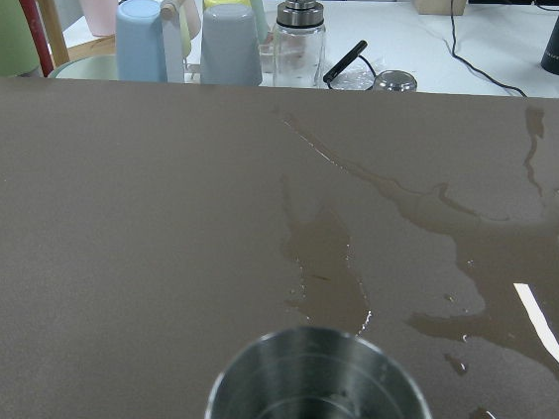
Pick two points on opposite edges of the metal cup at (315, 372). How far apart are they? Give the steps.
Real size ≈ 4.2 cm
Edges: (222, 372), (405, 372)
Size in the image = 405 - 222 = 183 px
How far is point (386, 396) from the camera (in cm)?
10.8
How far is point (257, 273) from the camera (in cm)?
27.9
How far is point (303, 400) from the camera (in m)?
0.123
